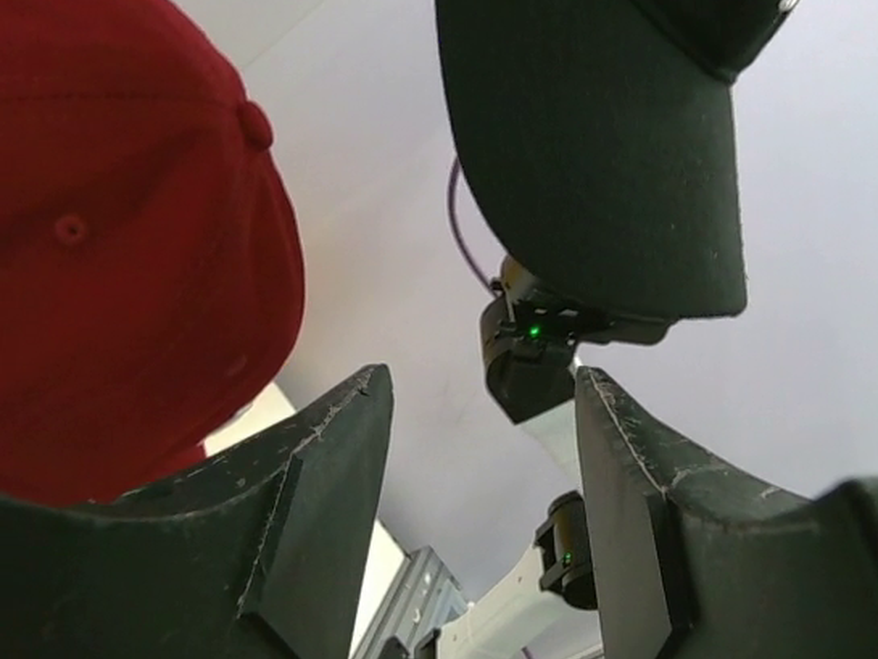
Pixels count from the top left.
[request] In a 1x2 grid whose cells are indexed by increasing x, which cell contains the red cap seen at (152, 269), column 1 or column 0?
[reply] column 0
[request] Which vertical rule-of-thirds line is the red cap seen at (152, 269) nearer to: left or right?
[reply] left
